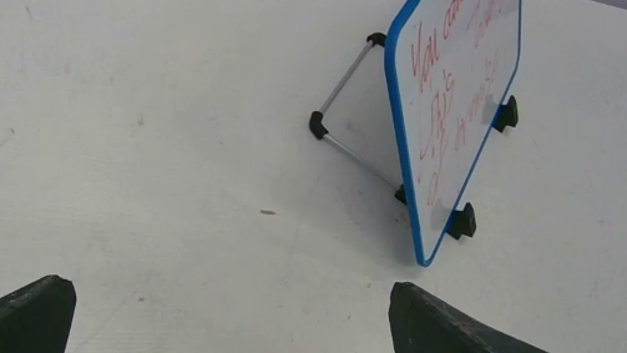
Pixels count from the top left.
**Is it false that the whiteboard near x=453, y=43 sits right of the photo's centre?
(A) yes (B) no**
B

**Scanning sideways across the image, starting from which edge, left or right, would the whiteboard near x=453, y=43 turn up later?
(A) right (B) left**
B

